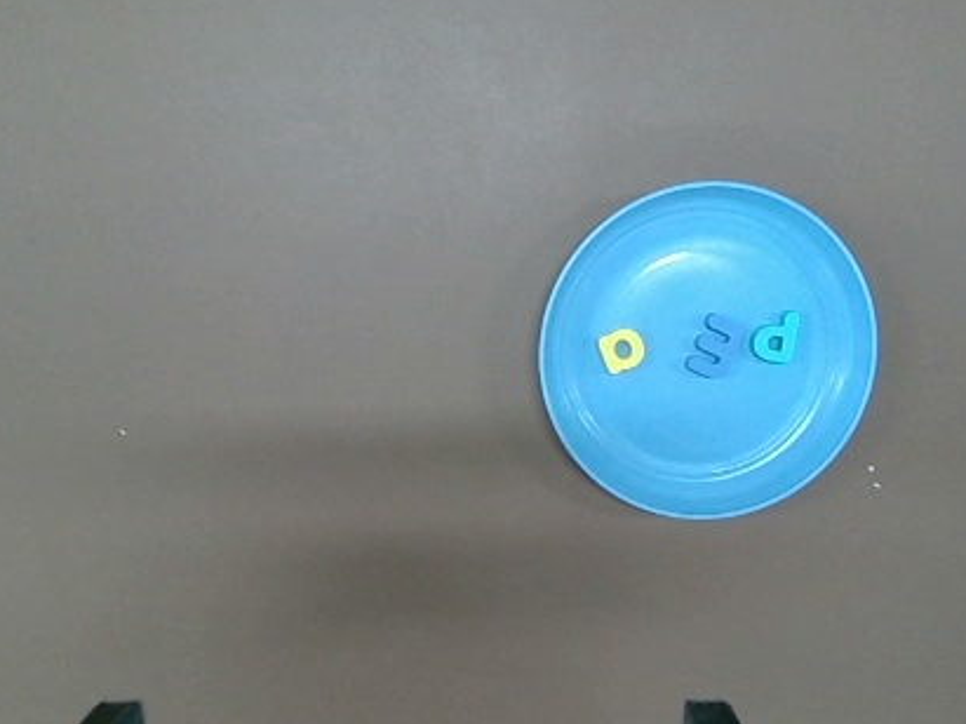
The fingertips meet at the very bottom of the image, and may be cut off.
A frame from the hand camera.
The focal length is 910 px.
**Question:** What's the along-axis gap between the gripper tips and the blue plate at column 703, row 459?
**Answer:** 0.388 m.

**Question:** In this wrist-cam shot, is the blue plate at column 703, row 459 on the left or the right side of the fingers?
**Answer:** Right!

